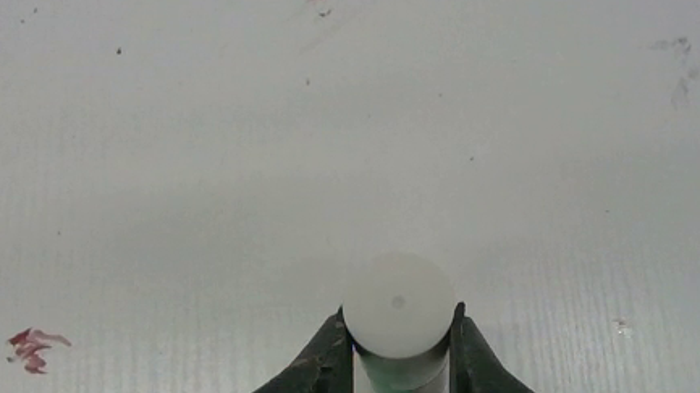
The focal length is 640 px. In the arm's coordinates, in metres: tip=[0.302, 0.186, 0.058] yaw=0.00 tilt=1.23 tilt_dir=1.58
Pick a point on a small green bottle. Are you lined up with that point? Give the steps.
Small green bottle: pixel (403, 380)
Going straight down, the gripper lands at: (403, 334)
Error right in the image ≈ 0.000 m
Error up in the image ≈ -0.011 m
Image right, in the arm's axes = (cos(yaw), sin(yaw)) = (cos(0.00), sin(0.00)) = (1.000, 0.000)
Image up, in the arm's axes = (-sin(yaw), cos(yaw)) = (0.000, 1.000)
Move = error right × image right + error up × image up = 0.000 × (1.000, 0.000) + (-0.011) × (0.000, 1.000) = (0.000, -0.011) m
New position = tip + move = (0.302, 0.186) + (0.000, -0.011) = (0.302, 0.175) m
Distance to move = √(0.000² + (-0.011)²) = 0.011 m
Lined up (within 0.02 m)? 0.011 < 0.02, so yes
